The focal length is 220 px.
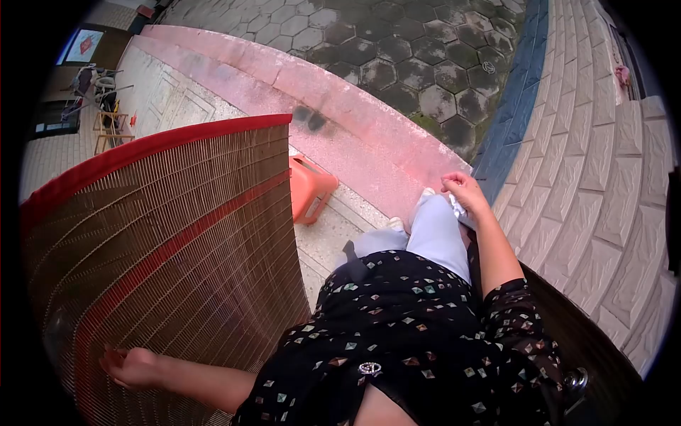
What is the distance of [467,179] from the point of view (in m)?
0.385

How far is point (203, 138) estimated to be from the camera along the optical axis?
319 millimetres

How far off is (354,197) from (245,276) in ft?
2.551

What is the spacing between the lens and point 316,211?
1.145m

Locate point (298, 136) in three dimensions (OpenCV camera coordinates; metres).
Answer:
(-0.314, -0.496, 1.178)

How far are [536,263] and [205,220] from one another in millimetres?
762

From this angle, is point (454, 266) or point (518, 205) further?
point (518, 205)

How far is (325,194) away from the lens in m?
1.110

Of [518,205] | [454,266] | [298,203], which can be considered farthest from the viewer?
[298,203]

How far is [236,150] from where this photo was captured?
1.388ft

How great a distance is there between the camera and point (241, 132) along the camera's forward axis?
426mm

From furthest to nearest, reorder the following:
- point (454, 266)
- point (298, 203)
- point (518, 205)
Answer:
point (298, 203)
point (518, 205)
point (454, 266)

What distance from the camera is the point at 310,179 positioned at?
36.57 inches

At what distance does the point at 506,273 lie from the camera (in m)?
0.278

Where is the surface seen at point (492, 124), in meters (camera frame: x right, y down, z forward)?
(0.923, -0.639, 1.110)

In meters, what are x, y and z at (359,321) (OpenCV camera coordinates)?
(0.008, 0.105, 0.213)

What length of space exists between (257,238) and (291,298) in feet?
1.142

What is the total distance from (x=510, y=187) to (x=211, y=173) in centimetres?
95.3

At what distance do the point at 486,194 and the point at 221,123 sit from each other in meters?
1.025

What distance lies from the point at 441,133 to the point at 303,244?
114.0 cm

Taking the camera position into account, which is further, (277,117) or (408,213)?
(408,213)

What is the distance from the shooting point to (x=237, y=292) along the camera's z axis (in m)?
0.489
